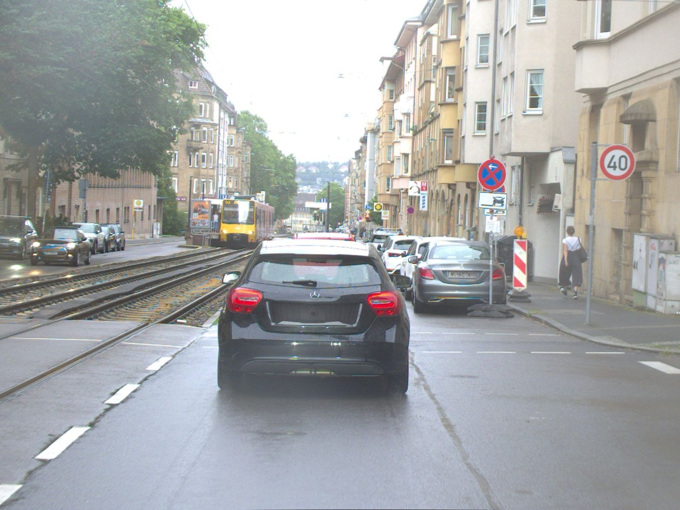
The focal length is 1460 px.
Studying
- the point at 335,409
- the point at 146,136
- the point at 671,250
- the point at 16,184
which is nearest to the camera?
the point at 335,409

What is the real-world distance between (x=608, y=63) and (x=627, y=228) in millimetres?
4224

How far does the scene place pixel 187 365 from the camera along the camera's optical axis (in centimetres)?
1571

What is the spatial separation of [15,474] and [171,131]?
191 ft

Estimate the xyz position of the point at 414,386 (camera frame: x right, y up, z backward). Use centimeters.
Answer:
(65, -115, -1281)

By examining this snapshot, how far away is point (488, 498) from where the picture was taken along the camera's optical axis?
8282mm

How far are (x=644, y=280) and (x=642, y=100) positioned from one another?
468cm

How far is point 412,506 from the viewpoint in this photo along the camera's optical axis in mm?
7980

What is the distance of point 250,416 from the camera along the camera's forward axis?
38.2 feet

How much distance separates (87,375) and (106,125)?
5098cm

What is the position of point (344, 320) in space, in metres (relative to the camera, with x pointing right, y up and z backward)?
(0.04, -0.57, -12.76)

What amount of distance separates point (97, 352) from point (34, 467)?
25.8 ft

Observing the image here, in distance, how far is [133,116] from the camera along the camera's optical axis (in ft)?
215

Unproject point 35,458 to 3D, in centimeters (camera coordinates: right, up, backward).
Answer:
(-196, -130, -939)

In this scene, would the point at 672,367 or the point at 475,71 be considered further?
the point at 475,71

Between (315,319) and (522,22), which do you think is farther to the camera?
(522,22)

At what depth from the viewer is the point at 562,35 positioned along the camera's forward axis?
4280cm

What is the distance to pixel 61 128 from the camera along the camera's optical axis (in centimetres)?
6353

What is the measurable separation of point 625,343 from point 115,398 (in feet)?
30.5

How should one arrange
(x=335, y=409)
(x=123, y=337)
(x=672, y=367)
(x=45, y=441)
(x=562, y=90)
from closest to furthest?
1. (x=45, y=441)
2. (x=335, y=409)
3. (x=672, y=367)
4. (x=123, y=337)
5. (x=562, y=90)

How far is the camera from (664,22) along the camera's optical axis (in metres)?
29.6

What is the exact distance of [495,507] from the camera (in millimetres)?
8050

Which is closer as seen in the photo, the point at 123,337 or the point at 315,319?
the point at 315,319
